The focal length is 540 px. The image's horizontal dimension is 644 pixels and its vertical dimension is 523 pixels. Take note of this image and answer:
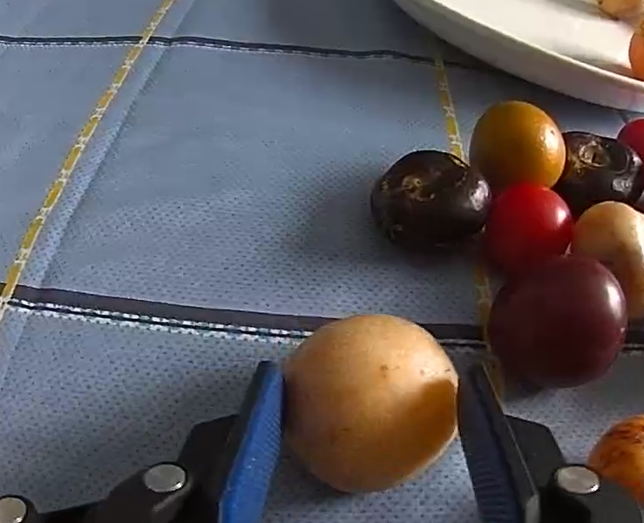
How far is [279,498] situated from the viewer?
12.5cm

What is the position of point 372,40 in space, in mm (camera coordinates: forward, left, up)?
(276, -26, 121)

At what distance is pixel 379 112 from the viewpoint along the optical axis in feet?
0.761

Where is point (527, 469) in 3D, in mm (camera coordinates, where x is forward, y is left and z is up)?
(77, -32, -34)

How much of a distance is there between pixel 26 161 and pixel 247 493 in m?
0.175

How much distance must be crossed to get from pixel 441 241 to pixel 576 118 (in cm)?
14.2

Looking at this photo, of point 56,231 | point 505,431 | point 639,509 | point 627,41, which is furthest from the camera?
point 627,41

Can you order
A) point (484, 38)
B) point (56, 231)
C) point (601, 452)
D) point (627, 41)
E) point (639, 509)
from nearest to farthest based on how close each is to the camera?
point (639, 509)
point (601, 452)
point (56, 231)
point (484, 38)
point (627, 41)

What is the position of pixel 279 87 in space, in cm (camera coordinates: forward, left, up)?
(23.7, 2.0, 8.0)

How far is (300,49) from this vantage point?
262mm

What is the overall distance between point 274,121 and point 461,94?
95 millimetres

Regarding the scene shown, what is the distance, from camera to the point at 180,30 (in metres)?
0.267

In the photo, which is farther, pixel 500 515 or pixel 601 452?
pixel 601 452

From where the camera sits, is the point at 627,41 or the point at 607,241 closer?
the point at 607,241

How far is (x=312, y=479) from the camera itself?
129 millimetres

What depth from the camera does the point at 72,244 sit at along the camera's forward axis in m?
0.171

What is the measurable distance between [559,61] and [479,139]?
73 millimetres

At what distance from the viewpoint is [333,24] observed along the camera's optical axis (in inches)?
11.17

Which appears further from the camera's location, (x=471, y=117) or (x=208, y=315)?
(x=471, y=117)

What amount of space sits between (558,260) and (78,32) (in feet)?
0.885

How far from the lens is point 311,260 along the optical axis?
0.578 ft

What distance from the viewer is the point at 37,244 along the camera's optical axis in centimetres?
16.9

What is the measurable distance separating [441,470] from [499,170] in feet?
0.349
